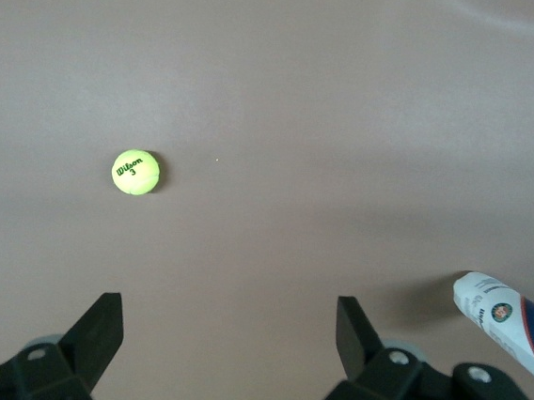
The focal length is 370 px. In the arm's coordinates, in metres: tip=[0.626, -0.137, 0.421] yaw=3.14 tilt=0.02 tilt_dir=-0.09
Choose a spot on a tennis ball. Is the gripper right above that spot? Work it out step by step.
Tennis ball: at (135, 170)
Going straight down, the gripper lands at: (252, 194)
Gap right in the image ≈ -0.166 m
Gap up in the image ≈ 0.047 m
Image right, in the arm's axes = (cos(yaw), sin(yaw)) = (cos(3.14), sin(3.14)) = (-1.000, 0.002)
Image up, in the arm's axes = (-sin(yaw), cos(yaw)) = (-0.002, -1.000)
Move = gap right · image right + gap up · image up = -0.166 · (-1.000, 0.002) + 0.047 · (-0.002, -1.000) = (0.166, -0.047) m
Target = tip + move = (0.626, -0.137) + (0.166, -0.047) = (0.792, -0.184) m
Length of the move = √(0.166² + (-0.047)²) = 0.173 m
Lined up (within 0.02 m)? 0.173 ≥ 0.02, so no
